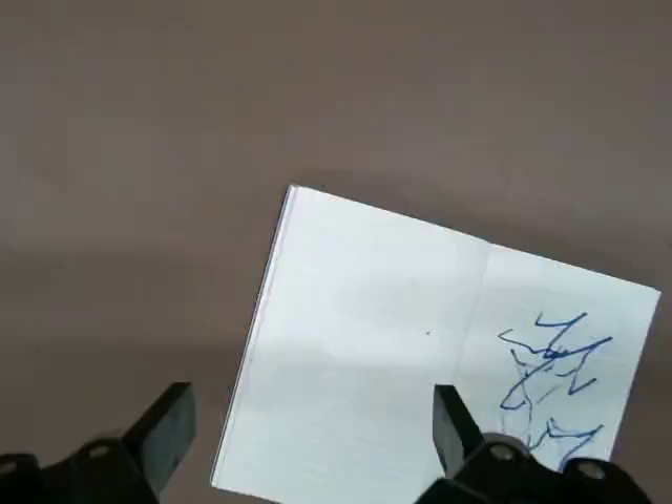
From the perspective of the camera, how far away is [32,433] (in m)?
0.261

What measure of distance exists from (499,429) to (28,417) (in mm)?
316

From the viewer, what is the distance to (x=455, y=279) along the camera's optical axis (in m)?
0.276

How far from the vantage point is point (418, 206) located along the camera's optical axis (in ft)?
0.920

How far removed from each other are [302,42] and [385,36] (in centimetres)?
5.5

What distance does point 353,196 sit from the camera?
275 millimetres

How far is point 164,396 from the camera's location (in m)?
0.128

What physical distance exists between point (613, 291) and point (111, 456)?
0.323 metres

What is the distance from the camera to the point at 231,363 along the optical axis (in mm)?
273

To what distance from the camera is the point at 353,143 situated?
27.2 centimetres

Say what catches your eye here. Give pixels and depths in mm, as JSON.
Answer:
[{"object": "blank page", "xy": [368, 348], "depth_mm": 275}]

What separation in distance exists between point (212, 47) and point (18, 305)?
0.670 feet

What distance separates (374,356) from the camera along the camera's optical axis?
0.905 feet

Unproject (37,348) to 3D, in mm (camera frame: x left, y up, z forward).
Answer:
(192, -58, 258)

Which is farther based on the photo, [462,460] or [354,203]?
[354,203]

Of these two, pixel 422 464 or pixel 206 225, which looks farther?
pixel 422 464

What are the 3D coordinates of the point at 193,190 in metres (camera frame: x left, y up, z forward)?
(0.093, 0.043, 0.263)
